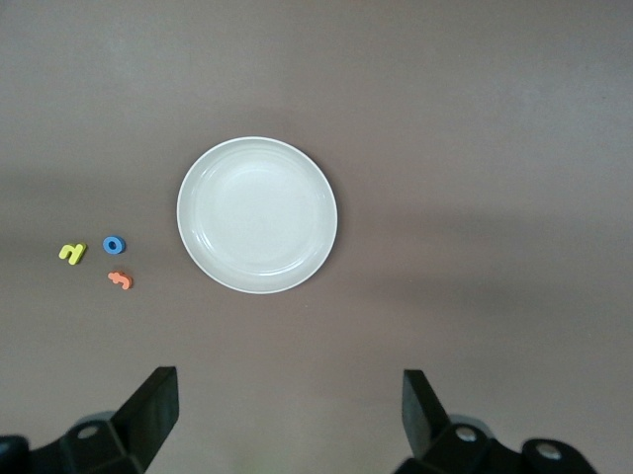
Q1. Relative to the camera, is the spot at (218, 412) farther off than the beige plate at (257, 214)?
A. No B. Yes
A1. B. Yes

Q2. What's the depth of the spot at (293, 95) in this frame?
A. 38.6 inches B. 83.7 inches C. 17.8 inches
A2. C. 17.8 inches

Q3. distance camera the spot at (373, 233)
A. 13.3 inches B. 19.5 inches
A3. B. 19.5 inches

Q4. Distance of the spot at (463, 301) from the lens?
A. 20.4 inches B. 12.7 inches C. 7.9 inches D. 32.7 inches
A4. A. 20.4 inches

